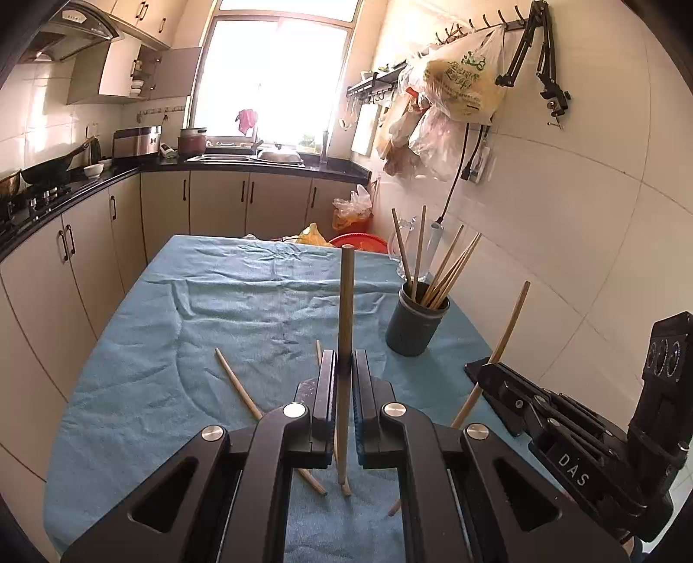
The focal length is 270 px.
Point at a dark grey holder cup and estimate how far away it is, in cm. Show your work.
Location: (412, 325)
Endpoints: (392, 314), (435, 330)
Size in pixels = sqrt((435 - 392)^2 + (330 - 314)^2) = 46 px
Real size: about 7.3 cm
Depth = focal length * real size / size in pixels = 270 * 7.3 / 46 = 42.8 cm
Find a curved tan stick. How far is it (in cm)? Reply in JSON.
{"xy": [251, 405], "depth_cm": 28.0}
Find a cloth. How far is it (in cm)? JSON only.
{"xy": [152, 383], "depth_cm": 25.8}
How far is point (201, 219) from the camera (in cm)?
142.2
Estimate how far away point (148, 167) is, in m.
1.148
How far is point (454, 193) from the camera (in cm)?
78.1
